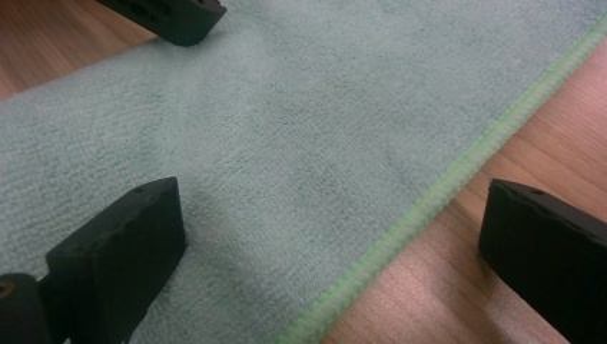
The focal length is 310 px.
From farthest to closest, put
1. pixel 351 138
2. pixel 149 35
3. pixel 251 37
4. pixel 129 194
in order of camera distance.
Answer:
pixel 149 35 → pixel 251 37 → pixel 351 138 → pixel 129 194

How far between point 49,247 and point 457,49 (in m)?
0.146

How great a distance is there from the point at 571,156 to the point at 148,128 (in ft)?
0.476

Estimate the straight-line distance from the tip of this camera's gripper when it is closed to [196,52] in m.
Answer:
0.070

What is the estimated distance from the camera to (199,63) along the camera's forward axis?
0.365ft

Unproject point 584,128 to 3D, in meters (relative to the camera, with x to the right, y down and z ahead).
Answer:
(0.104, -0.016, 0.114)

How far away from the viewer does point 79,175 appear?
91mm

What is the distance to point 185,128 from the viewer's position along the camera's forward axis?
9.9 cm

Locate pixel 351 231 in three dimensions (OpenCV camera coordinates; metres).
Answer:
(0.013, 0.017, 0.086)

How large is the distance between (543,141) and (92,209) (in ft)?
0.494

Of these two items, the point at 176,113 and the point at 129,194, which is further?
the point at 176,113

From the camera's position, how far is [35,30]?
14.1 centimetres

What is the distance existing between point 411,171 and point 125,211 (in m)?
0.076

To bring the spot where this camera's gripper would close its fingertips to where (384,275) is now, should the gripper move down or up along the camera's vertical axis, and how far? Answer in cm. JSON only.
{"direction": "down", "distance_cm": 2.3}

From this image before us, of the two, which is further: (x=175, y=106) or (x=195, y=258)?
(x=175, y=106)

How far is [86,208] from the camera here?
88 mm

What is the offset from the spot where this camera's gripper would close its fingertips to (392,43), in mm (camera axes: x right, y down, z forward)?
(25, -55, 4)

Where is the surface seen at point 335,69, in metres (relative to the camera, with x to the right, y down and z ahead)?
(0.012, -0.036, 0.110)

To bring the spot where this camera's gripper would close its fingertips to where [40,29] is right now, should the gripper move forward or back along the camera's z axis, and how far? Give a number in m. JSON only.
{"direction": "forward", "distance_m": 0.029}

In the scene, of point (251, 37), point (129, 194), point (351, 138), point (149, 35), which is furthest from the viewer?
point (149, 35)

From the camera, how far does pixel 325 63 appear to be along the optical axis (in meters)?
0.111

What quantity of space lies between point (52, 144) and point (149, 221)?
0.176ft

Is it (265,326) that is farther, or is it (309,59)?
(309,59)

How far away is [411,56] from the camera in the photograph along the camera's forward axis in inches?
4.45

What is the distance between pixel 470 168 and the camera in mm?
93

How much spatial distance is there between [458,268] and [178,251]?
0.266 ft

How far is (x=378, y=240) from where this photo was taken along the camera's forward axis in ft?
0.279
